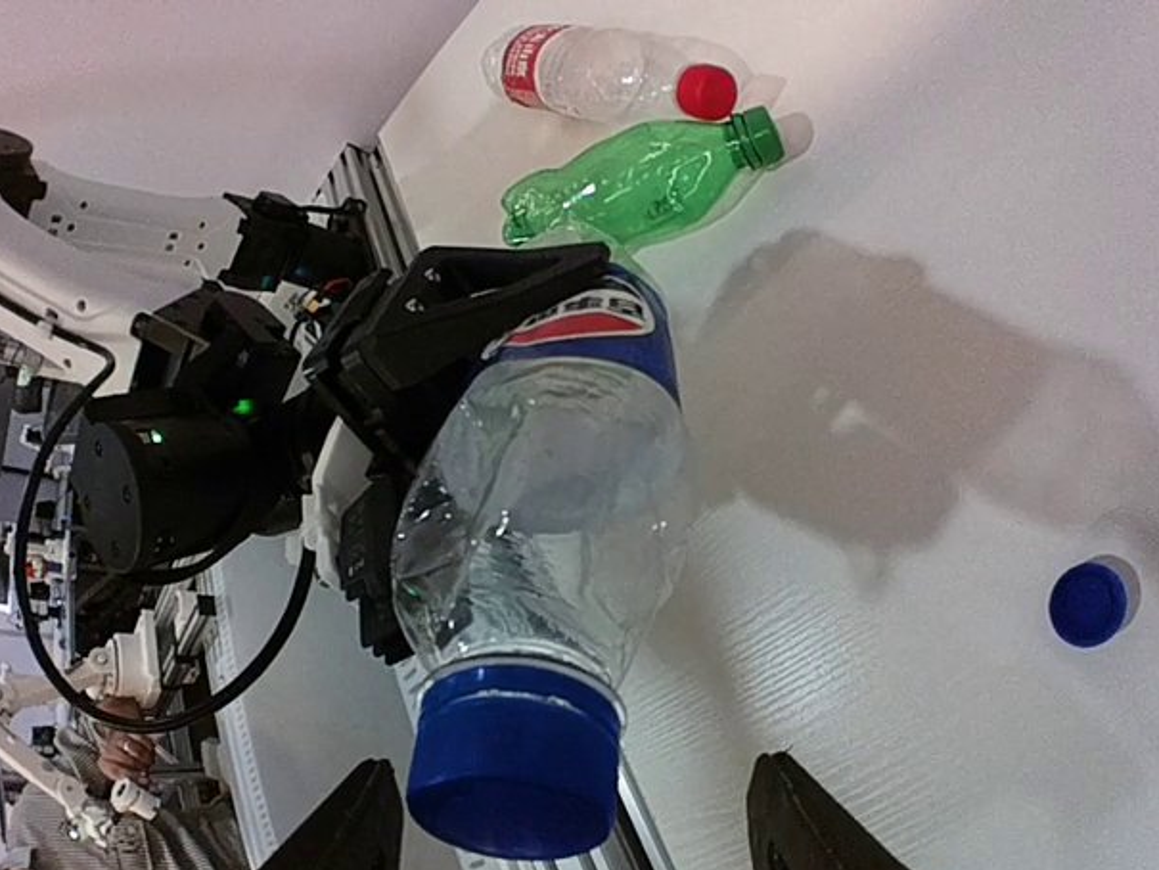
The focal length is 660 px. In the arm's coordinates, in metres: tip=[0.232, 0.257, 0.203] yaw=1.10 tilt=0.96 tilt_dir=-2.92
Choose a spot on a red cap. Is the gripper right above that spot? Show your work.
Red cap: at (705, 94)
Where the gripper would land: (574, 794)
Error right in the image ≈ -0.039 m, ignoring height (the point only appears right of the landing spot because of the viewpoint)
Error up in the image ≈ 0.283 m
Image right, in the arm's axes = (cos(yaw), sin(yaw)) = (cos(1.10), sin(1.10)) = (0.454, 0.891)
Image up, in the arm's axes = (-sin(yaw), cos(yaw)) = (-0.891, 0.454)
Move = error right × image right + error up × image up = -0.039 × (0.454, 0.891) + 0.283 × (-0.891, 0.454) = (-0.270, 0.094) m
New position = tip + move = (0.232, 0.257) + (-0.270, 0.094) = (-0.038, 0.351) m
Distance to move = √((-0.270)² + 0.094²) = 0.286 m
Lined up (within 0.02 m)? 0.286 ≥ 0.02, so no
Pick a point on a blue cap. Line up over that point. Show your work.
Blue cap: at (514, 767)
Where the gripper would land: (574, 794)
Error right in the image ≈ 0.010 m, ignoring height (the point only appears left of the landing spot because of the viewpoint)
Error up in the image ≈ 0.009 m
Image right, in the arm's axes = (cos(yaw), sin(yaw)) = (cos(1.10), sin(1.10)) = (0.454, 0.891)
Image up, in the arm's axes = (-sin(yaw), cos(yaw)) = (-0.891, 0.454)
Move = error right × image right + error up × image up = 0.010 × (0.454, 0.891) + 0.009 × (-0.891, 0.454) = (-0.003, 0.013) m
New position = tip + move = (0.232, 0.257) + (-0.003, 0.013) = (0.229, 0.270) m
Distance to move = √((-0.003)² + 0.013²) = 0.013 m
Already lined up (within 0.02 m)? 0.013 < 0.02, so yes
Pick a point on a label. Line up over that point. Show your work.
Label: at (522, 52)
Where the gripper would land: (574, 794)
Error right in the image ≈ -0.153 m
Error up in the image ≈ 0.389 m
Image right, in the arm's axes = (cos(yaw), sin(yaw)) = (cos(1.10), sin(1.10)) = (0.454, 0.891)
Image up, in the arm's axes = (-sin(yaw), cos(yaw)) = (-0.891, 0.454)
Move = error right × image right + error up × image up = -0.153 × (0.454, 0.891) + 0.389 × (-0.891, 0.454) = (-0.416, 0.040) m
New position = tip + move = (0.232, 0.257) + (-0.416, 0.040) = (-0.184, 0.297) m
Distance to move = √((-0.416)² + 0.040²) = 0.418 m
Already lined up (within 0.02 m)? 0.418 ≥ 0.02, so no
